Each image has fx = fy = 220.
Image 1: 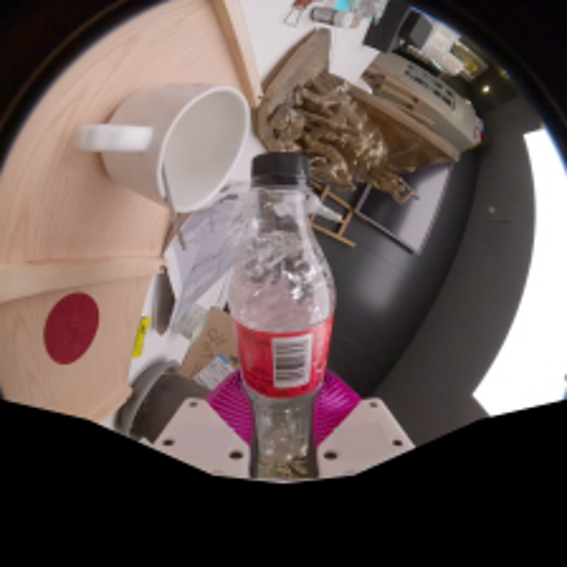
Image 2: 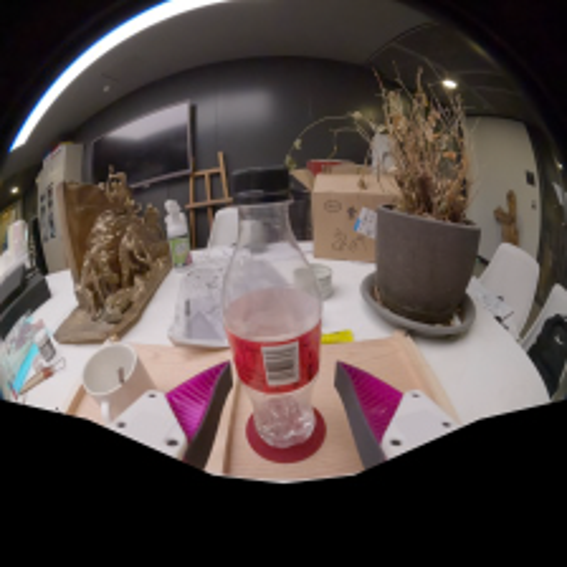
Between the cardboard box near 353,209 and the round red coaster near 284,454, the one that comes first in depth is the round red coaster.
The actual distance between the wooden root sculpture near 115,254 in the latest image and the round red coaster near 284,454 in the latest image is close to 584 mm.
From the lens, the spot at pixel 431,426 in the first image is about 1488 mm away.
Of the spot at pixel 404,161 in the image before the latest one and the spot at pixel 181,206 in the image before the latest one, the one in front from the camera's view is the spot at pixel 181,206 in the image before the latest one.
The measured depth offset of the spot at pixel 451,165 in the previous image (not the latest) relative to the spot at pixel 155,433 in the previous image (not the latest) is 1654 mm.
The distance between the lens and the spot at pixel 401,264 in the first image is 2270 mm.
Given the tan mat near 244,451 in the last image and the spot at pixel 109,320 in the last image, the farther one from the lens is the spot at pixel 109,320 in the last image.
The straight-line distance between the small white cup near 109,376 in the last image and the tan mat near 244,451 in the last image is 195 mm.
